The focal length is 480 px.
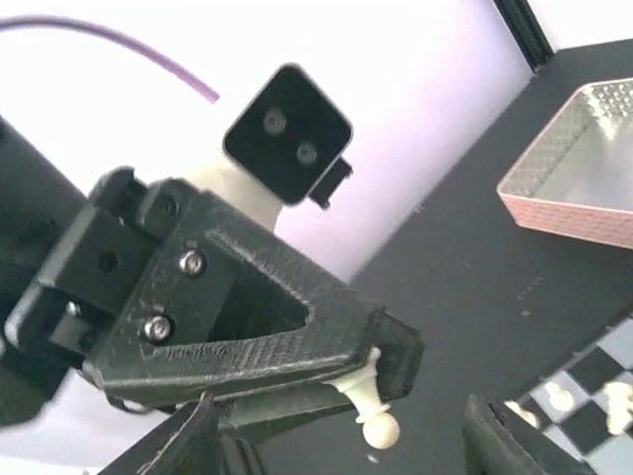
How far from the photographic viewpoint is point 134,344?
128 mm

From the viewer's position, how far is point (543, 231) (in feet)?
1.615

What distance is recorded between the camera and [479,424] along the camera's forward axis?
0.272 feet

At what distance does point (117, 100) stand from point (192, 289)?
0.534 metres

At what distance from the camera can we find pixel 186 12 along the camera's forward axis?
0.599 metres

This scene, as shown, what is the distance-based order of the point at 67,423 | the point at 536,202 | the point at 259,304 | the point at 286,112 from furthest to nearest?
the point at 67,423, the point at 536,202, the point at 286,112, the point at 259,304

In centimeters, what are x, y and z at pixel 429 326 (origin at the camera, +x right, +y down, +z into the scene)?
(12.3, 9.7, 51.1)

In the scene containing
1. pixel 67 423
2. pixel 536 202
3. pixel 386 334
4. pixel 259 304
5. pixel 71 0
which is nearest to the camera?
pixel 386 334

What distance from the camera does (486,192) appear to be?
0.608m

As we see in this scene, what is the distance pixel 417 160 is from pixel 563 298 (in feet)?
1.288

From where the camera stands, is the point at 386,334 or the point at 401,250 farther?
the point at 401,250

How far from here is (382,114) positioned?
0.725m

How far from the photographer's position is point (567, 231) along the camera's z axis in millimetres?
458

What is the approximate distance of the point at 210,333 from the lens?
5.60 inches

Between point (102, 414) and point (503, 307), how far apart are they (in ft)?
1.883

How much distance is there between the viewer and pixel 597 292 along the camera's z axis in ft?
1.313

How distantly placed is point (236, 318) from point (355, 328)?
5.8 cm

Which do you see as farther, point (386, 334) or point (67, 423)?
point (67, 423)

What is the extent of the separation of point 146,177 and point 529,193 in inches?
18.51

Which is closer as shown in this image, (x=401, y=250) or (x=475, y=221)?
(x=475, y=221)

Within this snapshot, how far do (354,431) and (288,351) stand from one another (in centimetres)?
41.7

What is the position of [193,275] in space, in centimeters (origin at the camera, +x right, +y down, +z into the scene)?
(-3.5, 1.1, 13.7)

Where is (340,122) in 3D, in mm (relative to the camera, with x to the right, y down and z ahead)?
(9, -44, 183)
